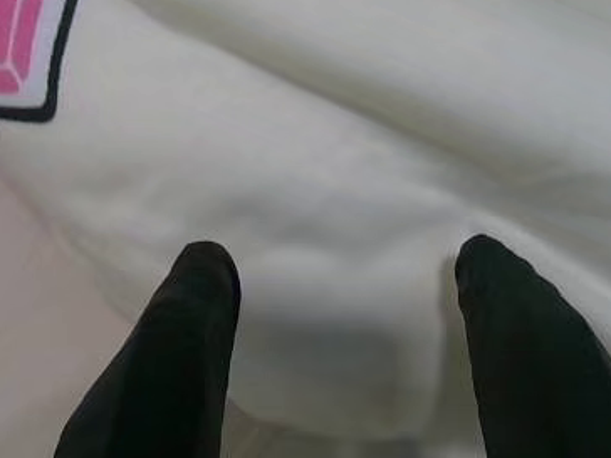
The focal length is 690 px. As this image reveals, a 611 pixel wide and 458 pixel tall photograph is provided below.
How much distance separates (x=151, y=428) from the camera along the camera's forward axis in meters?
0.07

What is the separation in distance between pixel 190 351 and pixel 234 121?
0.191ft

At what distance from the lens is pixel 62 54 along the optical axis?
0.13 meters

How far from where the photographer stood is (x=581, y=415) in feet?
0.23

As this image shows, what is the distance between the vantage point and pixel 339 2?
0.12 meters

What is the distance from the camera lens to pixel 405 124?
0.400 ft

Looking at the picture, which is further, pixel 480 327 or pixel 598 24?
pixel 598 24

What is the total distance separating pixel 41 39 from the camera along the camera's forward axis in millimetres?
133

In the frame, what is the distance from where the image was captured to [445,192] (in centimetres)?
12.5

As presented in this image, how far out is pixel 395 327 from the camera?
0.397 feet

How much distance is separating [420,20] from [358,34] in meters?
0.01

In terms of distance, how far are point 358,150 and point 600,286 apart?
0.05 m

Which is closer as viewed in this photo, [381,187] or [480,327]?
[480,327]

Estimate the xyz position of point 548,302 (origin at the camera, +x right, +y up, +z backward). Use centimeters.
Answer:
(3.1, -0.9, -8.9)

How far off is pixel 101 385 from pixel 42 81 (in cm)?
8.0

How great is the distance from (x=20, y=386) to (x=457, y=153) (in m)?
0.15

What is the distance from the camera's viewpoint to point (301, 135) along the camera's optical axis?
12.5 centimetres

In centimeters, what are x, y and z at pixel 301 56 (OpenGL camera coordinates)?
(-0.1, 3.2, -12.4)

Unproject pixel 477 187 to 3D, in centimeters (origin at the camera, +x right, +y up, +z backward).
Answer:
(3.1, 0.8, -12.3)

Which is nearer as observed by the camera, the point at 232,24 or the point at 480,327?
the point at 480,327

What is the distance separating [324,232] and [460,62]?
3.9 cm
